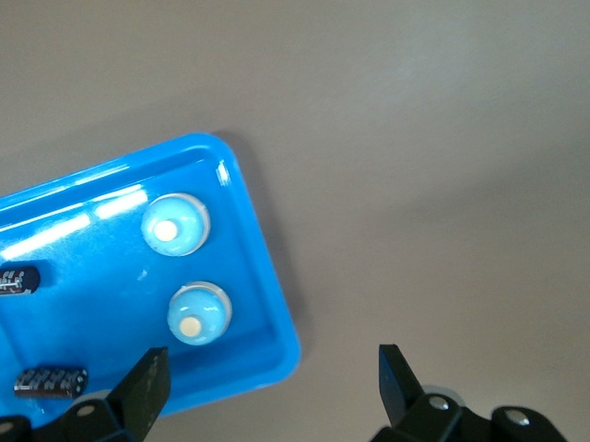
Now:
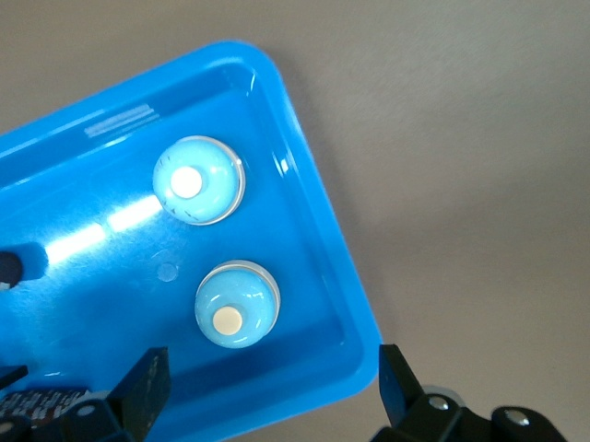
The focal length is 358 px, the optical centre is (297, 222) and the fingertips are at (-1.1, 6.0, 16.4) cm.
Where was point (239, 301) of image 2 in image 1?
[199, 312]
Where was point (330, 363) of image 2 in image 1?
[263, 358]
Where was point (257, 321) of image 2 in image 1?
[212, 327]
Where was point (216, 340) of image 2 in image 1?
[182, 339]
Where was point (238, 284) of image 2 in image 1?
[199, 301]
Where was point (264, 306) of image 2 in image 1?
[217, 316]
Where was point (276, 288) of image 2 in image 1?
[228, 303]
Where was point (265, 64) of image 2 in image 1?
[224, 150]
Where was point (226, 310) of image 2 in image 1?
[189, 319]
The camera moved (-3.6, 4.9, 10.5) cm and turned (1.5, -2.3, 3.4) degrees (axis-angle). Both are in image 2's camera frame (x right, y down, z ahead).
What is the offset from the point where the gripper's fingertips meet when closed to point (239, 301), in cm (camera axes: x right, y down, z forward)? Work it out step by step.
Match in image 1: (199, 312)
Lens distortion: small, but the parallax is too slight for a reliable depth
Estimated depth ≈ 24.4 cm
Right of the camera = (x - centre x) * depth / focal length = (239 - 297) * 24.4 / 358 = -4.0 cm
Down from the camera = (y - centre y) * depth / focal length = (301 - 222) * 24.4 / 358 = 5.4 cm
From the fingertips = (right, down, depth) - fingertips = (-4.0, 5.4, 24.4) - (-1.1, 6.0, 16.4) = (-2.9, -0.6, 8.0) cm
If I closed now, would that point be between the fingertips? no
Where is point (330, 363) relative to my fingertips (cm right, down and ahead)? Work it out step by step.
Match in image 1: (263, 358)
Lens distortion: small
With the camera's turn undone = (263, 358) rotated by (-1.5, 2.3, -3.4) degrees = (286, 370)
Disparity in x = 286 - 330 = -44 px
Pixels from centre = 286 - 297 = -11 px
Depth = (focal length * move right - pixels from centre * move ahead) / disparity = (358 * (-3.6) - (-11) * 10.5) / (-44) = (-1288.8 - (-115.5)) / (-44) = -1173.3 / (-44) = 26.7 cm
Right of the camera = (x - centre x) * depth / focal length = (330 - 297) * 26.7 / 358 = 2.5 cm
Down from the camera = (y - centre y) * depth / focal length = (363 - 222) * 26.7 / 358 = 10.5 cm
From the fingertips = (right, down, depth) - fingertips = (2.5, 10.5, 26.7) - (-1.1, 6.0, 16.4) = (3.6, 4.5, 10.3) cm
If I closed now, would that point be between the fingertips? no
